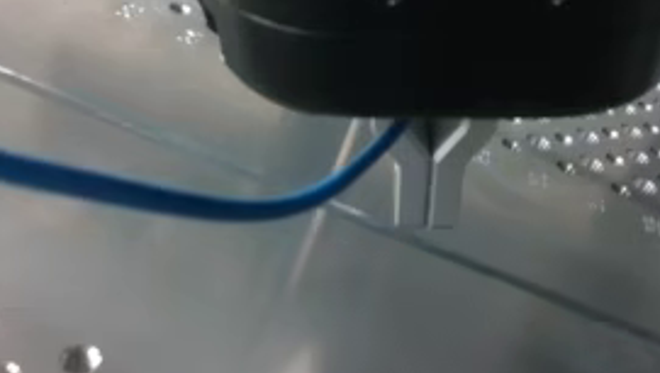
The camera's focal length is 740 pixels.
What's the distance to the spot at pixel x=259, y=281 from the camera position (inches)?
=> 6.4 in.
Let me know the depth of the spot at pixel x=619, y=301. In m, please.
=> 0.197 m.
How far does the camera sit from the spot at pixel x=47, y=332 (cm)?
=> 13.7 cm.
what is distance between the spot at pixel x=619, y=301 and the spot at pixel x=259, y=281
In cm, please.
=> 10.1 cm.
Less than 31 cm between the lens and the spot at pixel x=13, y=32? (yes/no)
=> Yes.
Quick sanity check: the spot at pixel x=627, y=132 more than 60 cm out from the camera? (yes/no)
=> No.
